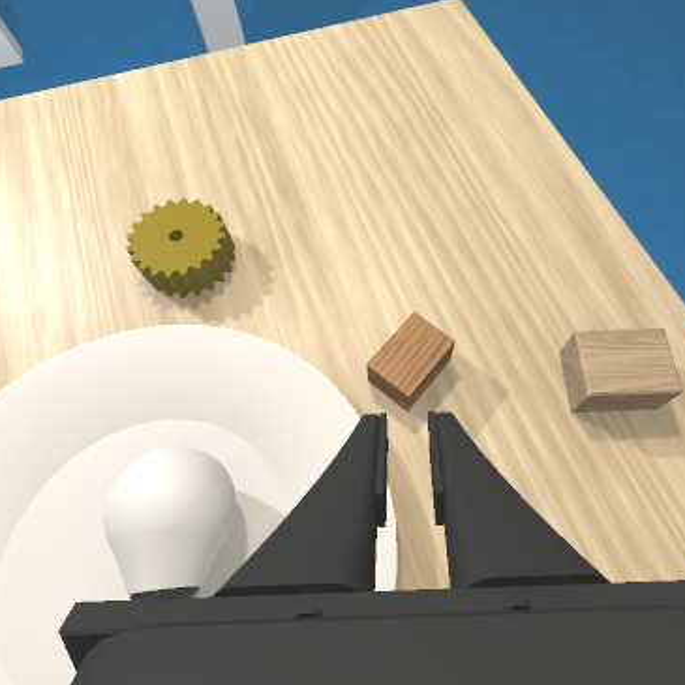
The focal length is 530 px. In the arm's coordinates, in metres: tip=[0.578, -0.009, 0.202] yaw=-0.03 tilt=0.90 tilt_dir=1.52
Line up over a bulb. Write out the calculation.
Bulb: pixel (169, 520)
Spot straight below the gripper: (401, 491)
Gap right in the picture ≈ -0.088 m
Gap up in the picture ≈ -0.017 m
Picture right, in the arm's axes = (cos(yaw), sin(yaw)) = (cos(-0.03), sin(-0.03)) = (1.000, -0.030)
Picture up, in the arm's axes = (-sin(yaw), cos(yaw)) = (0.030, 1.000)
Move = gap right × picture right + gap up × picture up = -0.088 × (1.000, -0.030) + (-0.017) × (0.030, 1.000) = (-0.089, -0.014) m
Target = tip + move = (0.578, -0.009) + (-0.089, -0.014) = (0.489, -0.023) m
Distance to move = √((-0.089)² + (-0.014)²) = 0.090 m
Lined up already (within 0.02 m)? 0.090 ≥ 0.02, so no
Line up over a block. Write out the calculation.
Block: pixel (410, 361)
Spot straight below the gripper: (401, 491)
Gap right in the picture ≈ 0.005 m
Gap up in the picture ≈ 0.057 m
Picture right, in the arm's axes = (cos(yaw), sin(yaw)) = (cos(-0.03), sin(-0.03)) = (1.000, -0.030)
Picture up, in the arm's axes = (-sin(yaw), cos(yaw)) = (0.030, 1.000)
Move = gap right × picture right + gap up × picture up = 0.005 × (1.000, -0.030) + 0.057 × (0.030, 1.000) = (0.007, 0.057) m
Target = tip + move = (0.578, -0.009) + (0.007, 0.057) = (0.585, 0.048) m
Distance to move = √(0.007² + 0.057²) = 0.057 m
Lined up already (within 0.02 m)? 0.057 ≥ 0.02, so no
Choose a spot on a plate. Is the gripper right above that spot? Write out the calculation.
Plate: pixel (38, 539)
Spot straight below the gripper: (401, 491)
Gap right in the picture ≈ -0.163 m
Gap up in the picture ≈ -0.018 m
Picture right, in the arm's axes = (cos(yaw), sin(yaw)) = (cos(-0.03), sin(-0.03)) = (1.000, -0.030)
Picture up, in the arm's axes = (-sin(yaw), cos(yaw)) = (0.030, 1.000)
Move = gap right × picture right + gap up × picture up = -0.163 × (1.000, -0.030) + (-0.018) × (0.030, 1.000) = (-0.164, -0.013) m
Target = tip + move = (0.578, -0.009) + (-0.164, -0.013) = (0.414, -0.022) m
Distance to move = √((-0.164)² + (-0.013)²) = 0.165 m
Lined up (within 0.02 m)? 0.165 ≥ 0.02, so no
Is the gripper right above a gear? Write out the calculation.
Gear: pixel (181, 248)
Spot straight below the gripper: (401, 491)
Gap right in the picture ≈ -0.118 m
Gap up in the picture ≈ 0.126 m
Picture right, in the arm's axes = (cos(yaw), sin(yaw)) = (cos(-0.03), sin(-0.03)) = (1.000, -0.030)
Picture up, in the arm's axes = (-sin(yaw), cos(yaw)) = (0.030, 1.000)
Move = gap right × picture right + gap up × picture up = -0.118 × (1.000, -0.030) + 0.126 × (0.030, 1.000) = (-0.114, 0.130) m
Target = tip + move = (0.578, -0.009) + (-0.114, 0.130) = (0.464, 0.121) m
Distance to move = √((-0.114)² + 0.130²) = 0.173 m
Lined up (within 0.02 m)? 0.173 ≥ 0.02, so no
